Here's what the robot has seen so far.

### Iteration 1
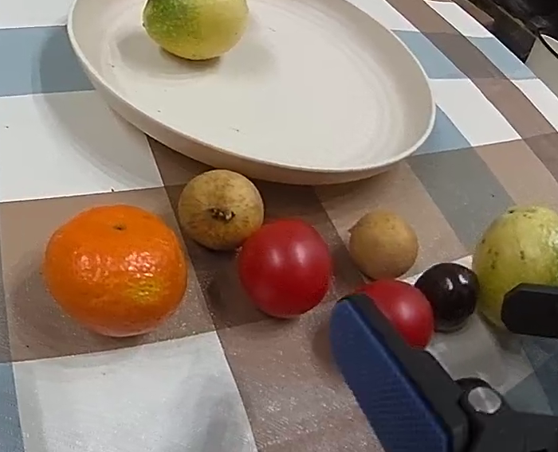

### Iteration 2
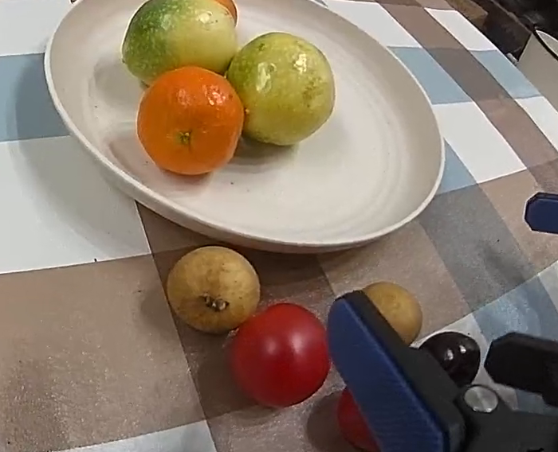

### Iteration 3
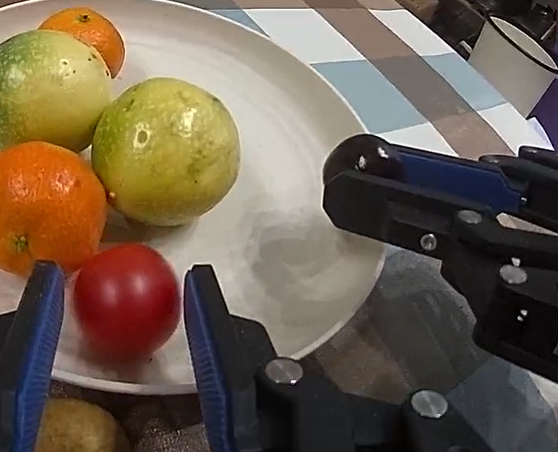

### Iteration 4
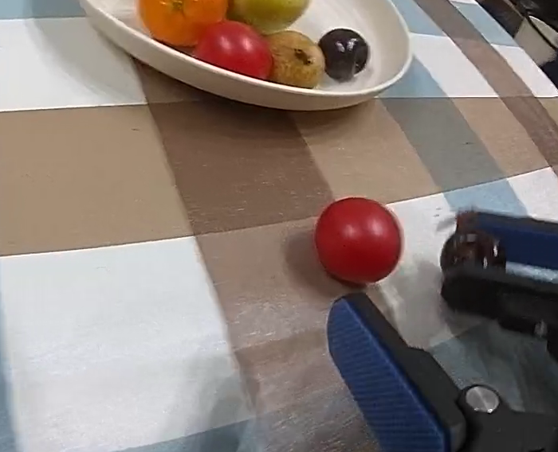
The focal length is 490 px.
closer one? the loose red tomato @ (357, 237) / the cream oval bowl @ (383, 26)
The loose red tomato.
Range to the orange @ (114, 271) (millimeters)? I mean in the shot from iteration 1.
~141 mm.
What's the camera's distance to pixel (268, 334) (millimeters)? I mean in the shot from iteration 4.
~180 mm.
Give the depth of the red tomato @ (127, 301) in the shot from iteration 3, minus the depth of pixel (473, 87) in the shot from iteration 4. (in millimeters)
-234 mm.
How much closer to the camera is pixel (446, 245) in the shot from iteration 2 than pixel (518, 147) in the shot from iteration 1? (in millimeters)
85 mm.
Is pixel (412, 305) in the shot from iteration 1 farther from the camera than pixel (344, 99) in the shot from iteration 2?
Nope.
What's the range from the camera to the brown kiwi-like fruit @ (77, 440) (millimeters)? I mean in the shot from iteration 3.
~115 mm.
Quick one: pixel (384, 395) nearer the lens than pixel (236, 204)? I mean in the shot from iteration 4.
Yep.
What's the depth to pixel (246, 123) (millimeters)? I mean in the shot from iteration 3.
~254 mm.
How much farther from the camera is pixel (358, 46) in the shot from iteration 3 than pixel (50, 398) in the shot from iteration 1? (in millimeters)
232 mm.
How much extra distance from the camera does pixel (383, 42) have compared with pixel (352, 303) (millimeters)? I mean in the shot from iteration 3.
~222 mm.
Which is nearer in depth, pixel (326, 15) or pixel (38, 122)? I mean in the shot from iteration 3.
Pixel (38, 122).
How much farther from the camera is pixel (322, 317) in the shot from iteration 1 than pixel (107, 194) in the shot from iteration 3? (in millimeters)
40 mm.
